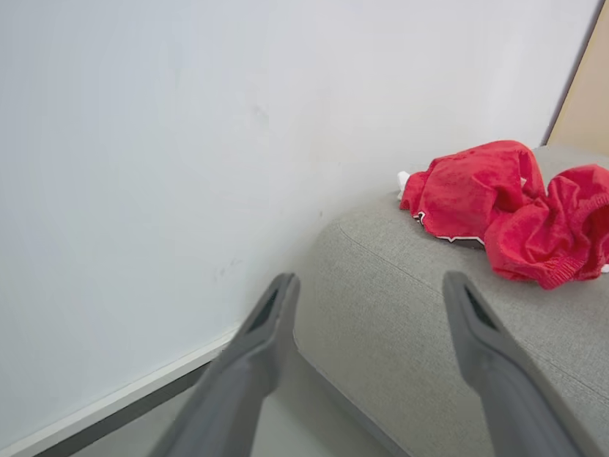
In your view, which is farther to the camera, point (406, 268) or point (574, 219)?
point (406, 268)

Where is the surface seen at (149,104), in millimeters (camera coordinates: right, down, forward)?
(-160, -129, 410)

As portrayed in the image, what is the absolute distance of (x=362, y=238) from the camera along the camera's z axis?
18.35 inches

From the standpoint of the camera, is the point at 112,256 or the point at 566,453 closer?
the point at 566,453

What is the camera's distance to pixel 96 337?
0.483m

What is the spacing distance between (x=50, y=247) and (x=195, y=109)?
21.1 cm

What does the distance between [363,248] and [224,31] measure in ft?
0.965

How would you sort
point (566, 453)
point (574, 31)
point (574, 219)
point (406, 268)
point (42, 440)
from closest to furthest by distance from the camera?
point (566, 453) < point (574, 219) < point (406, 268) < point (42, 440) < point (574, 31)

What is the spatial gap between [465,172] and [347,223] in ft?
0.558

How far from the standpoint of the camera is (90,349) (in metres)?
0.483

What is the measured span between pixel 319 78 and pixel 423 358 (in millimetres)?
412

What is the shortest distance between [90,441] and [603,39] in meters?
1.790

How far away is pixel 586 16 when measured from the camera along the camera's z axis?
115.8cm

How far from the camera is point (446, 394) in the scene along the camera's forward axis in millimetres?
359

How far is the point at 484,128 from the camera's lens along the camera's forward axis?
971 mm

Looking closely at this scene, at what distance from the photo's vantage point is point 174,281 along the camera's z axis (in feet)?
1.721

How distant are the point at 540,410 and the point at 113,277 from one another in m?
0.490

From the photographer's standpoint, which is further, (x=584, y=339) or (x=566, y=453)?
(x=584, y=339)

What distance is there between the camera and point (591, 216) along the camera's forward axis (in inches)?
12.71

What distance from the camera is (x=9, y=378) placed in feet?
1.408

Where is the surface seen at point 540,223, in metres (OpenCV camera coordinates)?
(0.253, -0.007, 0.350)

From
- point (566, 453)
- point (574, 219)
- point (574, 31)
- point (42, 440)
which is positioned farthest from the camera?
point (574, 31)

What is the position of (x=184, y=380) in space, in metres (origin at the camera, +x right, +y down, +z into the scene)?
(-0.198, 0.253, 0.612)
